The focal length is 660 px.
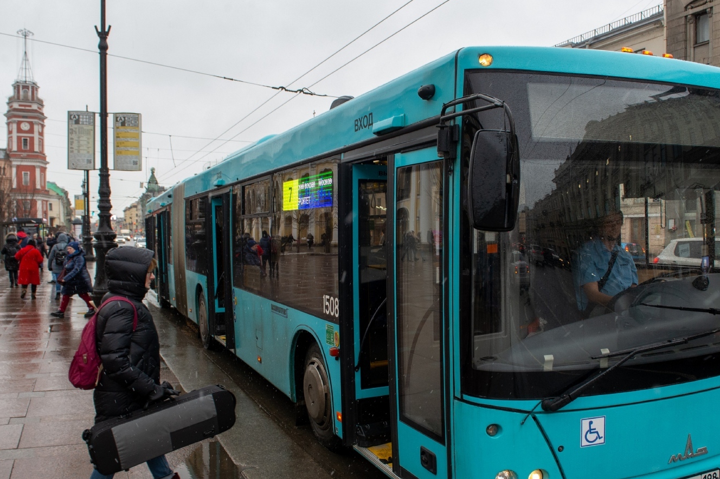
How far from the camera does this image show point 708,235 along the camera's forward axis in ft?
11.8

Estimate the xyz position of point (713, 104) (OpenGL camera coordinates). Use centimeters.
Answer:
(203, 78, -369)

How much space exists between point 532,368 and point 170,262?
12236 millimetres

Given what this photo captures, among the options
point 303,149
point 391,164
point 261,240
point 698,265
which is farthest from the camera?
point 261,240

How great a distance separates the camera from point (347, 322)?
15.5 ft

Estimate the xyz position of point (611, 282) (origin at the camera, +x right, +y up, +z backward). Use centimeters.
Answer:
(132, -23, -337)

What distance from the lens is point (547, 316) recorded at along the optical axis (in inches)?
127

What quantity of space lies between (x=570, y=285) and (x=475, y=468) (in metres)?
1.05

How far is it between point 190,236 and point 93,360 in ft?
24.6

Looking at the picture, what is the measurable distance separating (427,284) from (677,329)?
1366mm

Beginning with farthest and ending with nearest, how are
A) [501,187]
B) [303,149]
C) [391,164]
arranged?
[303,149]
[391,164]
[501,187]

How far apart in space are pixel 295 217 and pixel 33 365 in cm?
528

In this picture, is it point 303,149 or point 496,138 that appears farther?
point 303,149

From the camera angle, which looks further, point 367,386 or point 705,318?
point 367,386

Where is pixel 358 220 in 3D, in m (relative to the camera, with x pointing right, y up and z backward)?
(-0.01, 0.14, -4.90)

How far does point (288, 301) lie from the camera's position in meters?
6.16

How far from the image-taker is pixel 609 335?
3.27m

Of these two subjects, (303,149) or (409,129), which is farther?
(303,149)

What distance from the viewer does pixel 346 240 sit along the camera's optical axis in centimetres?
484

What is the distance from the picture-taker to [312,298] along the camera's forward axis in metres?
5.54

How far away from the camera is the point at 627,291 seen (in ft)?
11.0

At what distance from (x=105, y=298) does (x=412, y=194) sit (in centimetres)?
203

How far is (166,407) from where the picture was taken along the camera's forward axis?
4082mm
